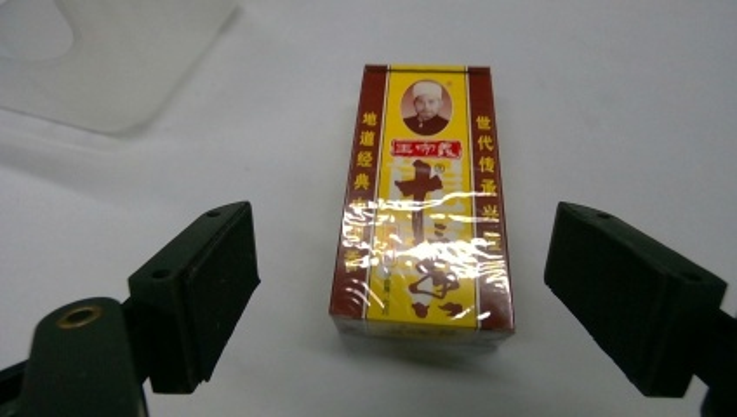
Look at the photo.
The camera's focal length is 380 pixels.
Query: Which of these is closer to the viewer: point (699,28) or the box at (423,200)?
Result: the box at (423,200)
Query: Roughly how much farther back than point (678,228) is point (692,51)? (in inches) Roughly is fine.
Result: 2 in
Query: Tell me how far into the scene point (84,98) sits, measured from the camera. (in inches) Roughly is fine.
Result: 7 in
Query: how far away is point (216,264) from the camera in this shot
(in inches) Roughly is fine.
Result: 3 in
